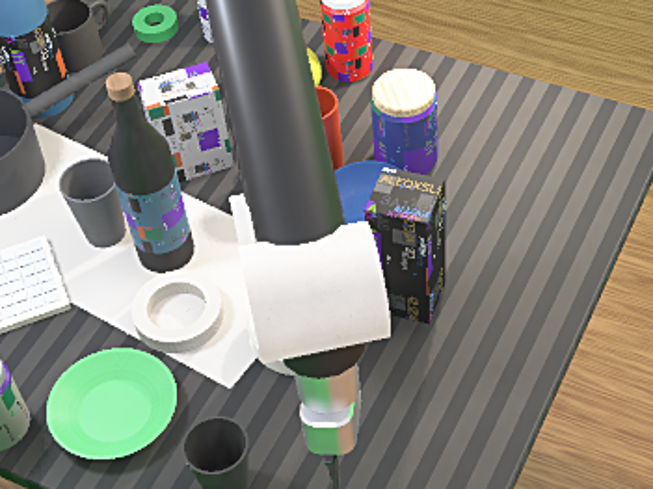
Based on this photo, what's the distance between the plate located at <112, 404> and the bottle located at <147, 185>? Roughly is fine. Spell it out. twenty-seven centimetres
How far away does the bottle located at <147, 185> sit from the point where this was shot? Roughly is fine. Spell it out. one hundred forty-eight centimetres
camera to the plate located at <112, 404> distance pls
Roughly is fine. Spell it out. one hundred forty-eight centimetres
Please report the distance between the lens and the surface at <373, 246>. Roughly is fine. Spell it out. one hundred one centimetres
